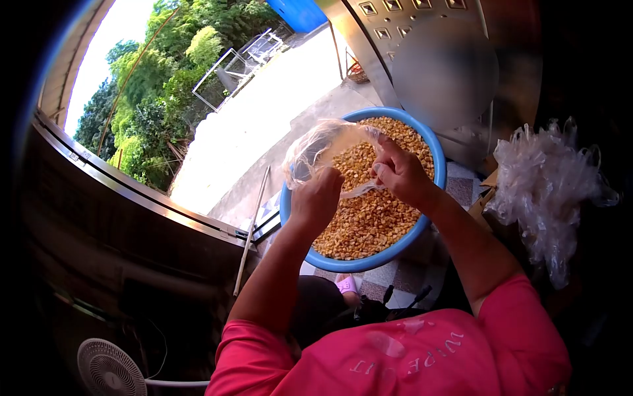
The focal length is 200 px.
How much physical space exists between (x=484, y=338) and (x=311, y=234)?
0.293 meters

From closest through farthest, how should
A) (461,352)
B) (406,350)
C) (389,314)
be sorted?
(461,352), (406,350), (389,314)

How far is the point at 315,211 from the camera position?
313 millimetres

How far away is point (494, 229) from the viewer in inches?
14.63

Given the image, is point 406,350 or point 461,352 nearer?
point 461,352

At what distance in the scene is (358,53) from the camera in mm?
695

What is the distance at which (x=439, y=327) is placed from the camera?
0.195 meters

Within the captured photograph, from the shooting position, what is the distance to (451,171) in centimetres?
81.4

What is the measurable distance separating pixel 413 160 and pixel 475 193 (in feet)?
2.343

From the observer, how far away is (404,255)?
2.572 ft

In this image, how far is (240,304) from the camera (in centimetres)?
29.0

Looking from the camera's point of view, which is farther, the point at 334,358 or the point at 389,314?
the point at 389,314

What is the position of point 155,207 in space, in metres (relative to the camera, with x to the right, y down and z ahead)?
(-0.937, 0.023, 0.804)

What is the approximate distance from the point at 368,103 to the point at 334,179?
1.662 metres

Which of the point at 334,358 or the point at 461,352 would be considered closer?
the point at 461,352

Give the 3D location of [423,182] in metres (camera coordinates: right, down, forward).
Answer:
(0.138, -0.030, 0.270)

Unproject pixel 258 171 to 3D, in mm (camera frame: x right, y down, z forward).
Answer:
(-801, -369, 2233)

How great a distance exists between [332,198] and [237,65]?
8617 millimetres

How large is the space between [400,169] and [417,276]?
2.083ft

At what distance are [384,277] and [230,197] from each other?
7.031 ft

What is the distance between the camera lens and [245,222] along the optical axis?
175.6 cm

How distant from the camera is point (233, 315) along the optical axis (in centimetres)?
28.6

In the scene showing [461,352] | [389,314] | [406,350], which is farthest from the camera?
[389,314]
